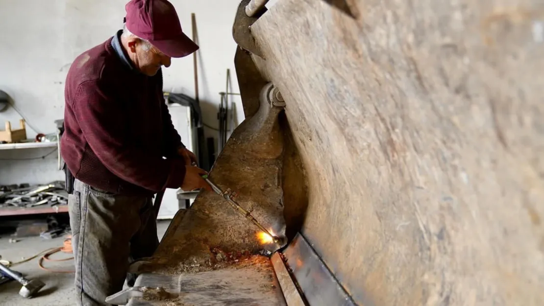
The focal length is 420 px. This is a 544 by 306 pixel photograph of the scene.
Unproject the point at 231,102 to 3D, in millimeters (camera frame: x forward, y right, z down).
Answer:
(4367, -416, -525)

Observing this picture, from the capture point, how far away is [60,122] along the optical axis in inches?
150

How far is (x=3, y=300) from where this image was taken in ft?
9.29

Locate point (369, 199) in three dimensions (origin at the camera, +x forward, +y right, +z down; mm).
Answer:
(1081, 249, 119)

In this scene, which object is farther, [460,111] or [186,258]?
[186,258]

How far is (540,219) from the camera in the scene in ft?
1.63

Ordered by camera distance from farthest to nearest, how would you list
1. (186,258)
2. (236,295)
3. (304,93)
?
1. (186,258)
2. (236,295)
3. (304,93)

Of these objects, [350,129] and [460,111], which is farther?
[350,129]

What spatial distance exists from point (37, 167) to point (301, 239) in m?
3.62

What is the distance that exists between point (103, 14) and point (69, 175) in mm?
2777

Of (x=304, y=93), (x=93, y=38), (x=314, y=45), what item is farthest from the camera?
(x=93, y=38)

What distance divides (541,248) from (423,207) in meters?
0.29

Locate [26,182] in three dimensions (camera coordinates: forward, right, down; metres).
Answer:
(4.33, -2.51, 0.30)

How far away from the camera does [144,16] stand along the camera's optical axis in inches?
59.2

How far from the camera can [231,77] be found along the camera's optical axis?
4328 mm

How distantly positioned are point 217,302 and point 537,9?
4.13 feet

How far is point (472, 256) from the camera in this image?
701mm

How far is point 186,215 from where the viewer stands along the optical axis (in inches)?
71.2

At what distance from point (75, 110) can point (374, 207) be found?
1140 mm

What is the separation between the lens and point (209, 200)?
6.03 feet

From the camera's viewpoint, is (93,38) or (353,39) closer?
(353,39)

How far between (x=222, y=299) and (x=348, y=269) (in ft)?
1.49

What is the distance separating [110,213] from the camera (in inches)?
68.1
